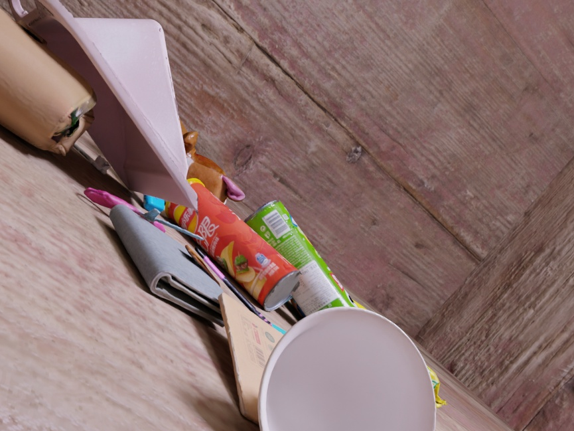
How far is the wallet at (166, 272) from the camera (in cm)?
56.4
